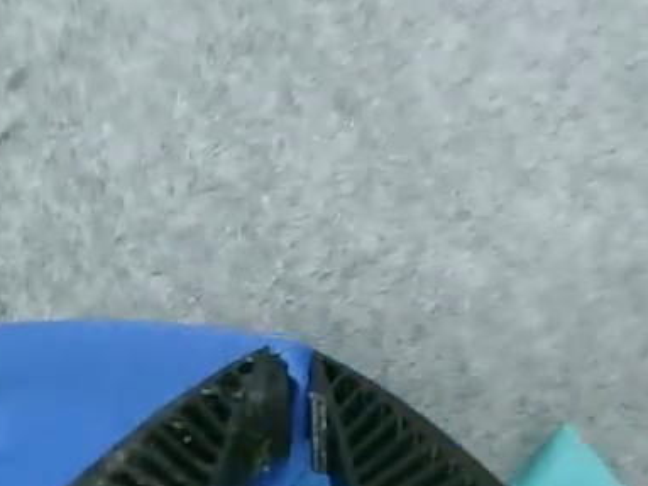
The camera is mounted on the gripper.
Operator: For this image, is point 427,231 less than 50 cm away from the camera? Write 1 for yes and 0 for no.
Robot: 1
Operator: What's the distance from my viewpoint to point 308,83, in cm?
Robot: 24.9 cm
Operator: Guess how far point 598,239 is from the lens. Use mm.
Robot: 268 mm
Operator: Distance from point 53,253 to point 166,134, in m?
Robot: 0.049 m
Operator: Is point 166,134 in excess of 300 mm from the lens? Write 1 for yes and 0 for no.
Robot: 0
